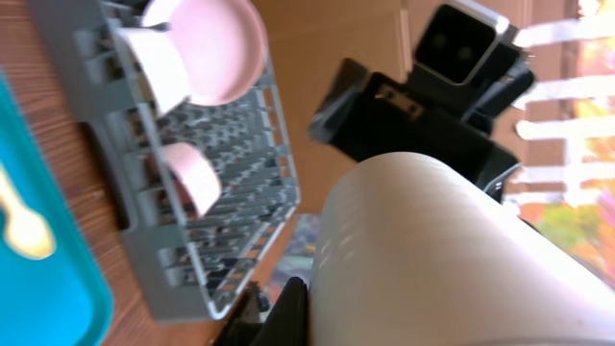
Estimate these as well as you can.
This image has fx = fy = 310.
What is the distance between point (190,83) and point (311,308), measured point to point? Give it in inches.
19.6
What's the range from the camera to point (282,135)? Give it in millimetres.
844
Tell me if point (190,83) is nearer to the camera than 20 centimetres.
Nope.
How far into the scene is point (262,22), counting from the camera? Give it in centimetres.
93.7
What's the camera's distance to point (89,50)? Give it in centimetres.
36.0
